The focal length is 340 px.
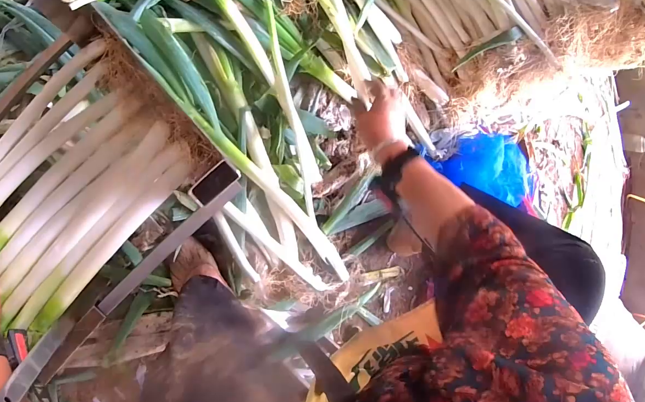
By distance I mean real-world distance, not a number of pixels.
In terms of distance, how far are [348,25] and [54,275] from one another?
605 millimetres

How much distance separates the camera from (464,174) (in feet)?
2.22

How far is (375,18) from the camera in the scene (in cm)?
56.2

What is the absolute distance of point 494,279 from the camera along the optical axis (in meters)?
0.27

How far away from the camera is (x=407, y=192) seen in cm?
43.8

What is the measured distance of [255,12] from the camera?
51.0cm

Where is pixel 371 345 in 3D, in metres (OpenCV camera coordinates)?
(0.070, 0.196, 0.432)

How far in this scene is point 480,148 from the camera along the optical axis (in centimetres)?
71.4

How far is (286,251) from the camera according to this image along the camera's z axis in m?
0.62

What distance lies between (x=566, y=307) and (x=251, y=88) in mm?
546

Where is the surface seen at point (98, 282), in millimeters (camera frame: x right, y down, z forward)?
(-403, 144, 501)

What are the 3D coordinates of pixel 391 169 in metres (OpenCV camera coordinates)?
(0.094, -0.043, 0.455)

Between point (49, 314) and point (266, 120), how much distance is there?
470 millimetres

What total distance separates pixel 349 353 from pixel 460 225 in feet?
0.70

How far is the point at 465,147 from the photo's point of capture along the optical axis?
718 mm

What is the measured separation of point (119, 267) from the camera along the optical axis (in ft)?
1.69
